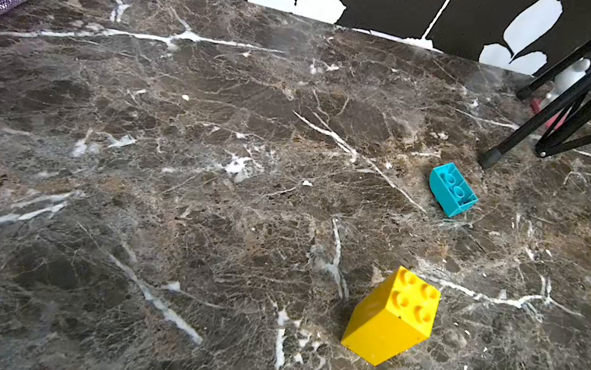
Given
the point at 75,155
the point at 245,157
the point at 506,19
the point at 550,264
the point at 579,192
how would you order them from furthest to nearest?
the point at 506,19, the point at 579,192, the point at 550,264, the point at 245,157, the point at 75,155

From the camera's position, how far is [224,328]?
0.255 meters

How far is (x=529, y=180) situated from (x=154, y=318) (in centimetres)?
45.4

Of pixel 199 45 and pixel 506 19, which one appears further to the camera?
pixel 506 19

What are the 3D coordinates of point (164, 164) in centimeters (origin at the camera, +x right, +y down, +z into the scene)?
(-10.4, -1.5, 31.6)

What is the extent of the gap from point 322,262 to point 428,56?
384 mm

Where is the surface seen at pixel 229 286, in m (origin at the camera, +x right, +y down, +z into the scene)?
(-0.047, 0.070, 0.272)

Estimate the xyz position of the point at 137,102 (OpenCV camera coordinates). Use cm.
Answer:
(-13.4, -6.6, 34.3)

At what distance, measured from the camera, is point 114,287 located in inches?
9.98

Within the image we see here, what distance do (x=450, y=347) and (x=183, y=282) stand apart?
219mm

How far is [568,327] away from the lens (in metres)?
0.331

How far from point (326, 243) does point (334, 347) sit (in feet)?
0.269

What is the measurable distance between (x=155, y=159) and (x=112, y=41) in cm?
13.4

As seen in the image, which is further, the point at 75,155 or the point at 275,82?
the point at 275,82

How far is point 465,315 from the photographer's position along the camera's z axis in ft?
1.008

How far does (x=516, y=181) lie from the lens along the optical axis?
437 mm

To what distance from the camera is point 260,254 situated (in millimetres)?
292

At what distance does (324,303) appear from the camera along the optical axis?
0.281 meters

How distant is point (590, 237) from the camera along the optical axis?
418 millimetres

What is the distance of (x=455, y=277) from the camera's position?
0.328 metres

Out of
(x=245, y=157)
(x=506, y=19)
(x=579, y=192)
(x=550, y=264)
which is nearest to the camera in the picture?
(x=245, y=157)

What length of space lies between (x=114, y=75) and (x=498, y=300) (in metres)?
0.405

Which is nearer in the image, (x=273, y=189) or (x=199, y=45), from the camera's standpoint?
(x=273, y=189)
